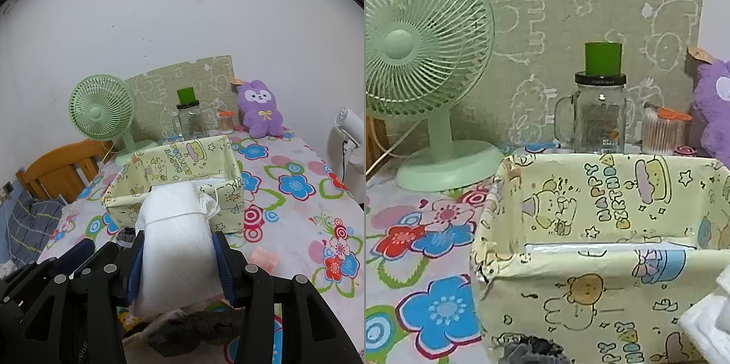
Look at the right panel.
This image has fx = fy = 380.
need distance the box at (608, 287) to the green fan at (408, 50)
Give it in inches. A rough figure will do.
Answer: 14 in
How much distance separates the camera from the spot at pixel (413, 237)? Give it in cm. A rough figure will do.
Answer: 41 cm
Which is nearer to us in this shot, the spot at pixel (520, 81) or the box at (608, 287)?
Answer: the box at (608, 287)
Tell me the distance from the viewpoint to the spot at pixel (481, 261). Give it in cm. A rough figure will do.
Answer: 19 cm
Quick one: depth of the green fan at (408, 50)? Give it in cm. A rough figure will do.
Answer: 41 cm
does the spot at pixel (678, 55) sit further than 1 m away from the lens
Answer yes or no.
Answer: no
